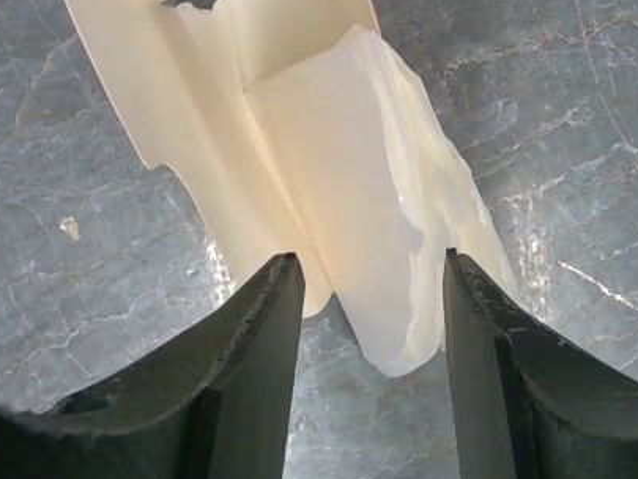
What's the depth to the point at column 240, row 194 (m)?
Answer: about 0.211 meters
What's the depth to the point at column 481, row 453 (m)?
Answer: about 0.100 meters
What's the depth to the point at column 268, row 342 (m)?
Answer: about 0.103 meters
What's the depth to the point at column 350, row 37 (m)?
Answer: about 0.166 meters
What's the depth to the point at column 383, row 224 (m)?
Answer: about 0.193 meters
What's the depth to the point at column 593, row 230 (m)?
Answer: about 0.286 meters
